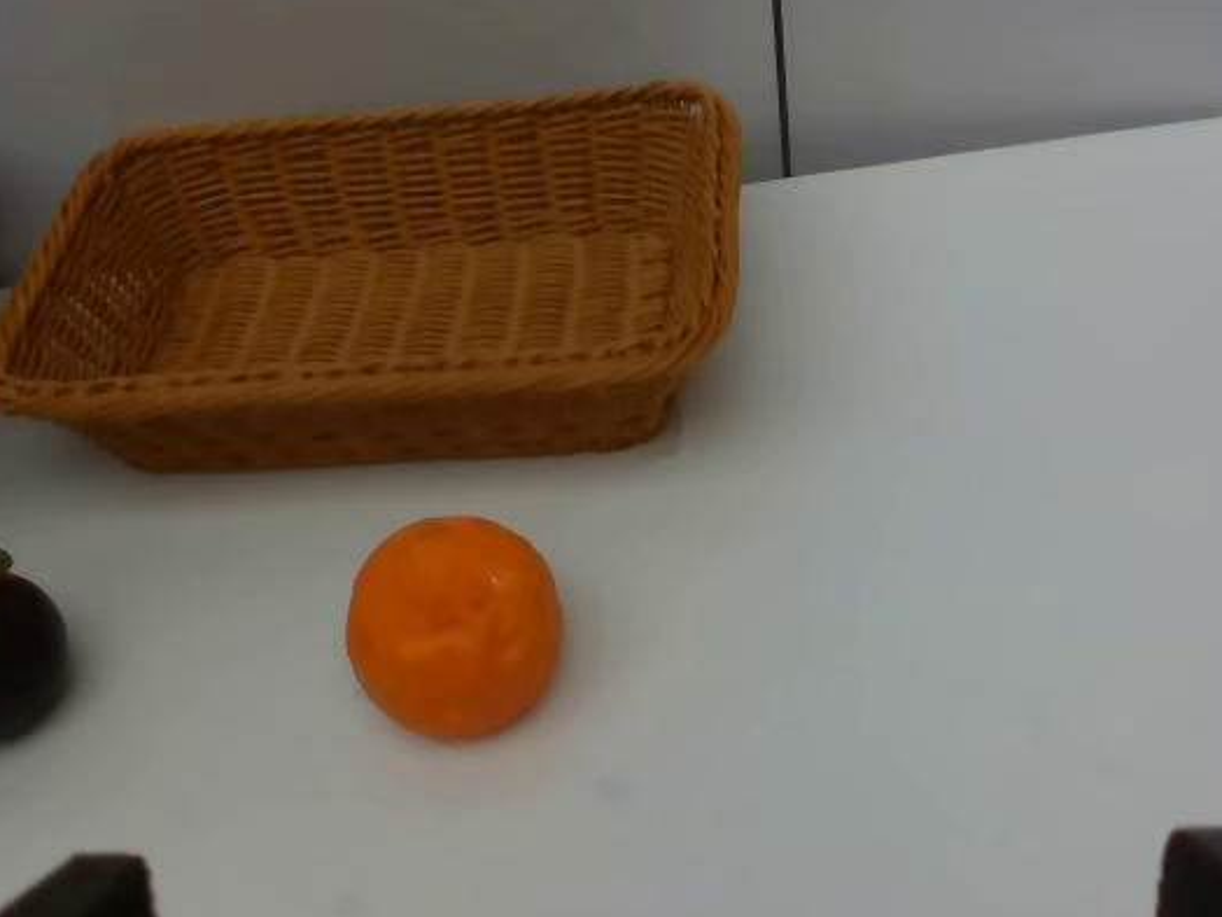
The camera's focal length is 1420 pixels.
Would it be wrong to call the orange @ (453, 619) the larger one compared with the light orange-tan basket @ (453, 281)?
yes
Along a one-metre shelf, which could you line up fewer of, end to end: the light orange-tan basket @ (453, 281) or the orange @ (453, 619)?
the light orange-tan basket
